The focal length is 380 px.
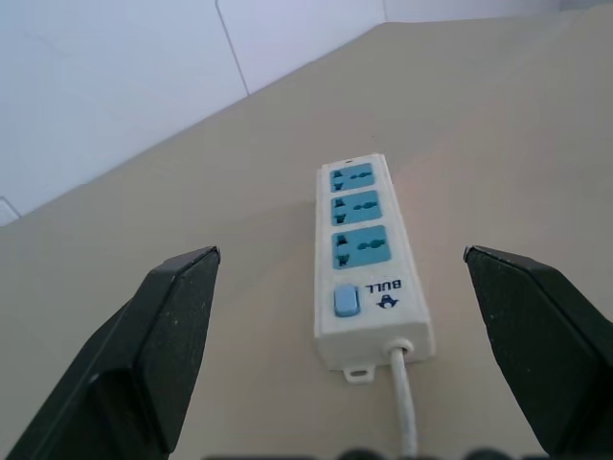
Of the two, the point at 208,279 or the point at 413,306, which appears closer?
the point at 208,279

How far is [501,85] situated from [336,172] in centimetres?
26.8

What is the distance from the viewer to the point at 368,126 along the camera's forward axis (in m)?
0.41

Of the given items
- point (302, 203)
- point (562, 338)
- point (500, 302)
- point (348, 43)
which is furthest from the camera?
point (348, 43)

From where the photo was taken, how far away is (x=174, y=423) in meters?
0.07

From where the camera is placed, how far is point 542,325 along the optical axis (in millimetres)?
69

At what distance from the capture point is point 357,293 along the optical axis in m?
0.18

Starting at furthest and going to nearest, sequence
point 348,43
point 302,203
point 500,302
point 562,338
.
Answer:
point 348,43
point 302,203
point 500,302
point 562,338

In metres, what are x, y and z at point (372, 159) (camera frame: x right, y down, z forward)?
(0.049, -0.053, 0.280)

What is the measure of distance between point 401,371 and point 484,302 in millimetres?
92

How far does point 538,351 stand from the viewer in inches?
2.79

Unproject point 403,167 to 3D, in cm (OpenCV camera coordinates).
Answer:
(8.6, -5.6, 33.2)

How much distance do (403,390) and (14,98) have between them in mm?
491

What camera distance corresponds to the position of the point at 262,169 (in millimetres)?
392

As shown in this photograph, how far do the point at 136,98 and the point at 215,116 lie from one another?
0.414 ft

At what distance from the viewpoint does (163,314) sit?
66 millimetres

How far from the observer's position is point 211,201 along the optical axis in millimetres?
366

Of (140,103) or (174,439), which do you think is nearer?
(174,439)

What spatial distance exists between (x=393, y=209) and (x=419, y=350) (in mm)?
86

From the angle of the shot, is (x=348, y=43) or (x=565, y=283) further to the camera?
(x=348, y=43)

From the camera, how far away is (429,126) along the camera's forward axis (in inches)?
14.94

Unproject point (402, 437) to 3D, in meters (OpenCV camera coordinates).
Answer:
(0.040, 0.087, 0.156)

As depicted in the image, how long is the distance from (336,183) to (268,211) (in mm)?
81
